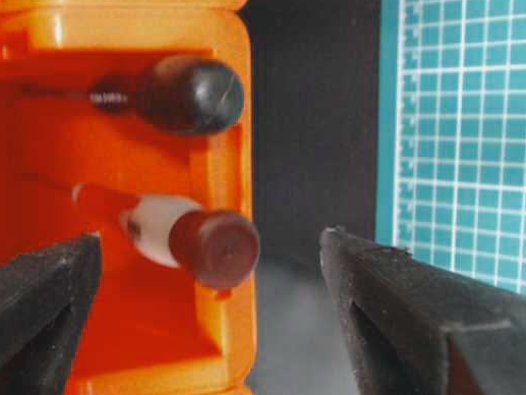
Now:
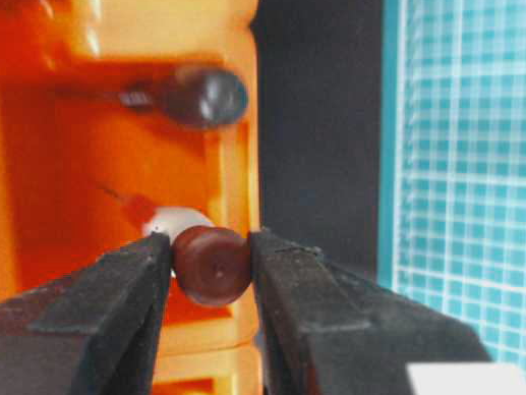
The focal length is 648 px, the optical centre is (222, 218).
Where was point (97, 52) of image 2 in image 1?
[59, 35]
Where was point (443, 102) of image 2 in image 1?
[446, 101]
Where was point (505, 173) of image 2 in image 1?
[518, 180]
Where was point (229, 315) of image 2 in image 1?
[216, 352]
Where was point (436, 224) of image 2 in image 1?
[441, 235]
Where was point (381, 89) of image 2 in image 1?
[378, 86]
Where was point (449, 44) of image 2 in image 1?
[452, 35]
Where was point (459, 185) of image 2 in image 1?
[467, 193]
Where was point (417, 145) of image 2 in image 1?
[419, 147]
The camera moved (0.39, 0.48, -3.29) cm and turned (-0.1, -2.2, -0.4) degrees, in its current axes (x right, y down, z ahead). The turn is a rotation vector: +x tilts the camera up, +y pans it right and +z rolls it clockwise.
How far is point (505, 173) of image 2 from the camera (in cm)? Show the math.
Match in image 1: (518, 180)
Lens distortion: small
Without the rotation = (518, 180) rotated by (0.1, 2.2, 0.4) degrees = (549, 180)
Parallax in x = 549 - 505 = 44 px
Pixels from centre = 549 - 222 = 327 px
Depth = (focal length · move right - pixels from centre · move ahead) / parallax = (648 · 0.39 - 327 · (-3.29)) / 44 = (252.72 - (-1075.83)) / 44 = 1328.55 / 44 = 30.2 cm
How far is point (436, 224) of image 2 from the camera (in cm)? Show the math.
Match in image 1: (441, 235)
Lens distortion: small
Without the rotation = (441, 235) rotated by (0.1, 2.2, 0.4) degrees = (469, 236)
Parallax in x = 469 - 436 = 33 px
Pixels from centre = 469 - 222 = 247 px
Depth = (focal length · move right - pixels from centre · move ahead) / parallax = (648 · 0.39 - 247 · (-3.29)) / 33 = (252.72 - (-812.63)) / 33 = 1065.35 / 33 = 32.3 cm
